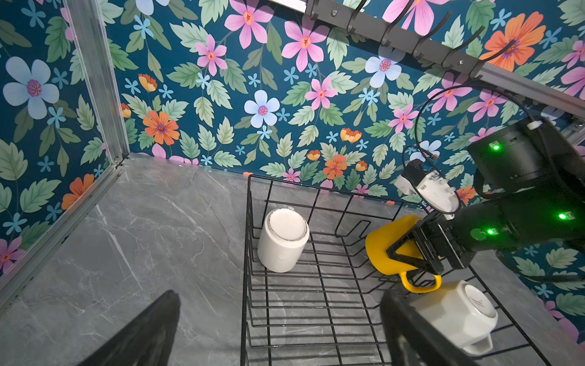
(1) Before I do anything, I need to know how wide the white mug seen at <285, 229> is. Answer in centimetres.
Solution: Roughly 7.7 cm.
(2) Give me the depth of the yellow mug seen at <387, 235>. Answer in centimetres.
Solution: 36.2 cm or so.
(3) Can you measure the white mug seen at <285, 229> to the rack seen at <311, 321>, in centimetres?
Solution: The distance is about 15.7 cm.
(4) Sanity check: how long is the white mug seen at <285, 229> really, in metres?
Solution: Maybe 0.111 m.
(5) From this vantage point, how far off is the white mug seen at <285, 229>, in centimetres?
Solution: Depth: 35.2 cm.
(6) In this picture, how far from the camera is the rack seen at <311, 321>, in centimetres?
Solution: It's roughly 35.5 cm from the lens.
